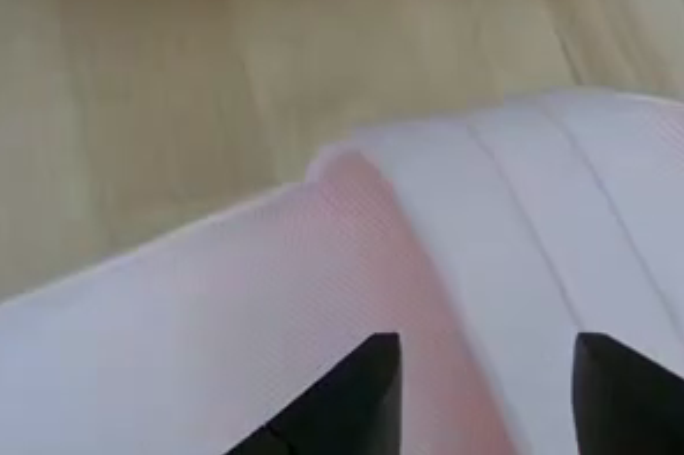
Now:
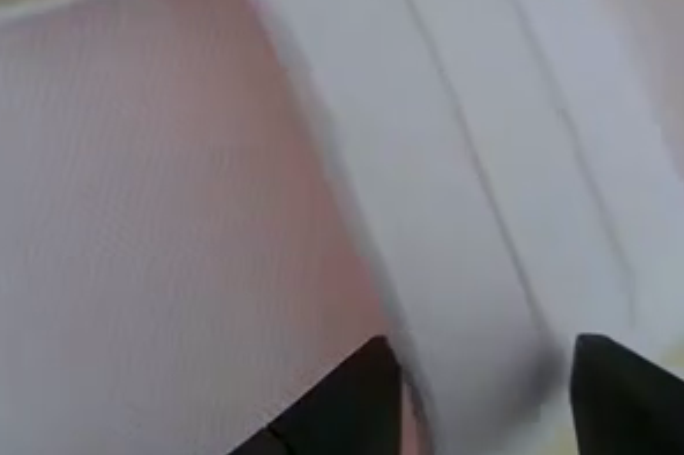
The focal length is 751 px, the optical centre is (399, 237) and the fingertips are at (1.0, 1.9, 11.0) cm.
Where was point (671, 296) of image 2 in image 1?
out of view
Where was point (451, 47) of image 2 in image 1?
[537, 202]
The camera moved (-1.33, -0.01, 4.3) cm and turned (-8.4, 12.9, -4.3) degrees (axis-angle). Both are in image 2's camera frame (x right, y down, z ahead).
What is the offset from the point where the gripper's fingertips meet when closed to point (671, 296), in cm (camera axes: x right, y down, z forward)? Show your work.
Same point in image 1: out of view, so can't triangulate
Estimated depth ≈ 13.0 cm
Right of the camera = (x − centre x) × depth ÷ focal length = (671 − 399) × 13.0 ÷ 751 = 4.7 cm
Down from the camera = (y − centre y) × depth ÷ focal length = (296 − 237) × 13.0 ÷ 751 = 1.0 cm
From the fingertips = (right, down, depth) − fingertips = (4.7, 1.0, 13.0) − (1.0, 1.9, 11.0) = (3.7, -0.9, 2.0) cm
Between the fingers? no
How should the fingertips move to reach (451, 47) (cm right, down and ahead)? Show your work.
Same point in image 1: (537, 202)
Lens distortion: small
Without the rotation = (537, 202) rotated by (8.4, -12.9, 4.3) degrees = (373, 95)
Parallax in x = 373 − 451 = -78 px
Pixels from centre = 373 − 399 = -26 px
Depth = (focal length × move right − pixels from centre × move ahead) ÷ parallax = (751 × (-1.33) − (-26) × 4.3) ÷ (-78) = (-998.83 − (-111.8)) ÷ (-78) = -887.03 ÷ (-78) = 11.4 cm
Right of the camera = (x − centre x) × depth ÷ focal length = (451 − 399) × 11.4 ÷ 751 = 0.8 cm
Down from the camera = (y − centre y) × depth ÷ focal length = (47 − 237) × 11.4 ÷ 751 = -2.9 cm
From the fingertips = (right, down, depth) − fingertips = (0.8, -2.9, 11.4) − (1.0, 1.9, 11.0) = (-0.2, -4.8, 0.4) cm
Between the fingers? no
